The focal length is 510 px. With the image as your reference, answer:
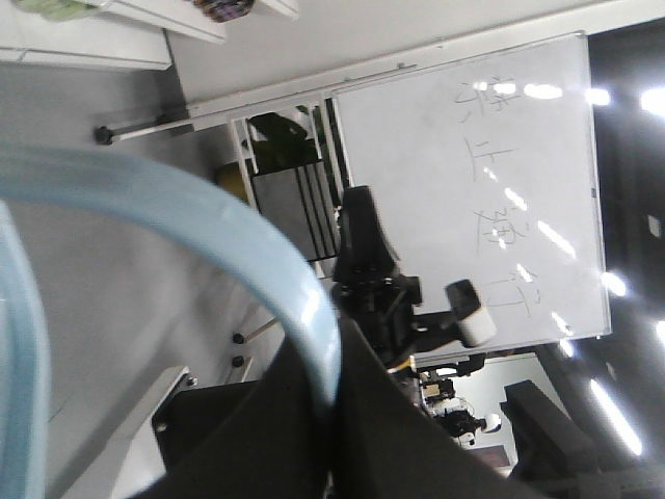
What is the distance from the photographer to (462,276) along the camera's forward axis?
6.807 feet

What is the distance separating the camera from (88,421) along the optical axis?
148.3 cm

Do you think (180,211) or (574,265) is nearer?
(180,211)

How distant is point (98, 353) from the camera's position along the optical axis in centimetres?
157.8

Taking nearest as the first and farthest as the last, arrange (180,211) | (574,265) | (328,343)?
(180,211)
(328,343)
(574,265)

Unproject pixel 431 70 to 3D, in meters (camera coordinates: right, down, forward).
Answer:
(0.406, -0.569, 1.838)

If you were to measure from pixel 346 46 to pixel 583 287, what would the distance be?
4.553 ft

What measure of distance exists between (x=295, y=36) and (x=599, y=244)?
1.498m

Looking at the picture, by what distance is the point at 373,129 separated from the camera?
191.3 cm

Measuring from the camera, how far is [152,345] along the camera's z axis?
1875mm

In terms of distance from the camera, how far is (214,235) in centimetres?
8.1

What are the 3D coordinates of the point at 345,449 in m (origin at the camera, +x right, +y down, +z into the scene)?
(0.004, 0.035, 0.083)

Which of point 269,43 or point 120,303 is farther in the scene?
point 269,43

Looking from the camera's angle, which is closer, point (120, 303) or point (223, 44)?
point (120, 303)

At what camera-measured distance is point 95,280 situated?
162.7 cm

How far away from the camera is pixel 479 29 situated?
2156 millimetres

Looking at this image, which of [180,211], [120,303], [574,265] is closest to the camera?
[180,211]

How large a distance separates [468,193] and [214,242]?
6.505ft

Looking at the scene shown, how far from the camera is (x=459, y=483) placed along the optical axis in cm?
6.0

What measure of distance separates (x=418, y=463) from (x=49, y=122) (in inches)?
68.09

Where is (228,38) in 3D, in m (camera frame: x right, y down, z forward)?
(-0.386, -0.821, 2.223)

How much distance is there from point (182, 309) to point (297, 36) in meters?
1.249

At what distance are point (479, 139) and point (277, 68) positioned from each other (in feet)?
3.016
